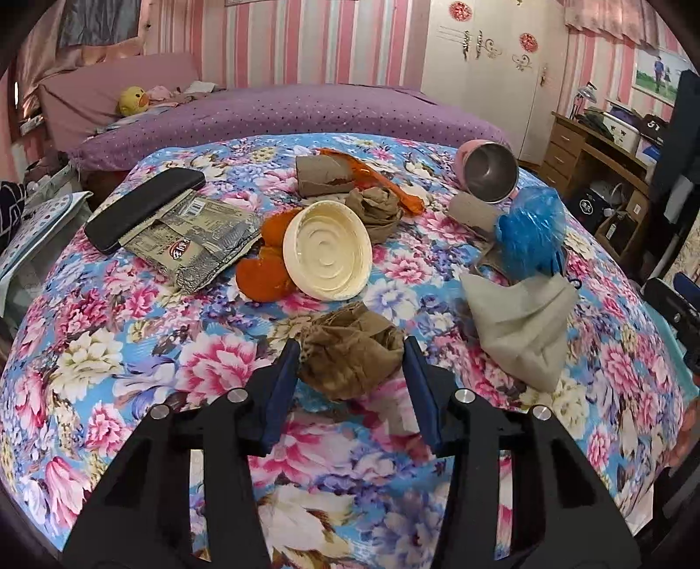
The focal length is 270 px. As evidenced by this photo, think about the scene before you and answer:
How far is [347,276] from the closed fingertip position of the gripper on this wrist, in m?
0.056

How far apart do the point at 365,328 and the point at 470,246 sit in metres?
0.156

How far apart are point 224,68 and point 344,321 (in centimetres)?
314.7

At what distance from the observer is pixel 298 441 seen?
96 mm

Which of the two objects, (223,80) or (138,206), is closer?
(138,206)

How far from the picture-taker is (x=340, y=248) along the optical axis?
0.176 meters

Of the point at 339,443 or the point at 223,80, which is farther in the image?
the point at 223,80

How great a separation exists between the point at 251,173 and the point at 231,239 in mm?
138

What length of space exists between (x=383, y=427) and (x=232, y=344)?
3.64 inches

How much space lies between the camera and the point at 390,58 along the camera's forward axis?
2.060m

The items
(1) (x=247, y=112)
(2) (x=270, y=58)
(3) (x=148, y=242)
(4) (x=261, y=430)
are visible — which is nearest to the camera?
(4) (x=261, y=430)

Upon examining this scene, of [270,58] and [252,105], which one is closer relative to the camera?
[252,105]

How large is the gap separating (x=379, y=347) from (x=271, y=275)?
8.4 centimetres

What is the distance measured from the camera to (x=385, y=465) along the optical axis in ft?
0.313

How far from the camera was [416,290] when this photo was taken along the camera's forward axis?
0.181m

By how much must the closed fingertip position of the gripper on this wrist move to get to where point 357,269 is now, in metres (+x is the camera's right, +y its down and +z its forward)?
(0.005, -0.041, 0.047)

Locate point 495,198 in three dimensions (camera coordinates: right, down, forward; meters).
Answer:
(0.185, -0.101, 0.296)

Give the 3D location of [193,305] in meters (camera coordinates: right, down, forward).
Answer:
(-0.103, 0.018, 0.156)

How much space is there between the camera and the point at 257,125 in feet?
2.651

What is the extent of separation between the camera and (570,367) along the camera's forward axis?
136 millimetres

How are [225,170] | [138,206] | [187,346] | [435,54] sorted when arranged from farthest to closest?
[435,54] → [225,170] → [138,206] → [187,346]

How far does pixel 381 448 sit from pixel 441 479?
33mm

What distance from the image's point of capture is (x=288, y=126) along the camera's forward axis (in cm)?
82.6

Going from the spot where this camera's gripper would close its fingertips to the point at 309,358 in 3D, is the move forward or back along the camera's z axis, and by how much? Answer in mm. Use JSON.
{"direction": "back", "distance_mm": 20}

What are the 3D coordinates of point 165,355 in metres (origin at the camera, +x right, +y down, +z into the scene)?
(-0.108, 0.045, 0.127)

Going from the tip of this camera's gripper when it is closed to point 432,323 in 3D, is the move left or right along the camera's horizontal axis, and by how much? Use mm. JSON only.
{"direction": "right", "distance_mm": 51}

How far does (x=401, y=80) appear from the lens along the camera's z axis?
7.341ft
